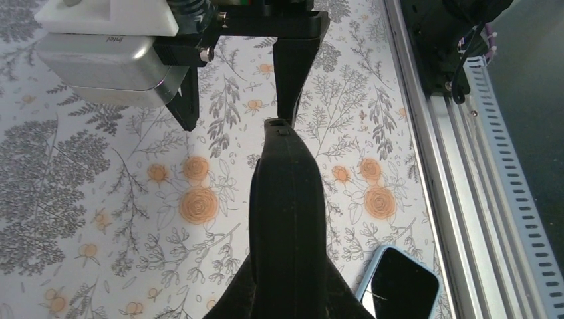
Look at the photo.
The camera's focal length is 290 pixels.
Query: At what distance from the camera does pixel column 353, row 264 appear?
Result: Roughly 304 millimetres
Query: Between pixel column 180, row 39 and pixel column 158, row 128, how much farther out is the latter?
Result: Roughly 229 millimetres
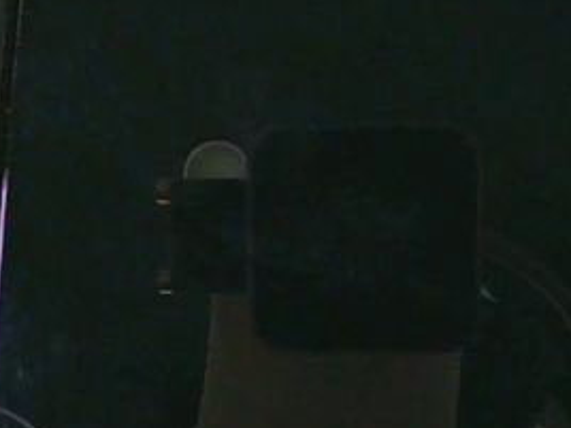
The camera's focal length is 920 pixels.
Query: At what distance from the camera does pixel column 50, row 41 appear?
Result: Roughly 85 millimetres
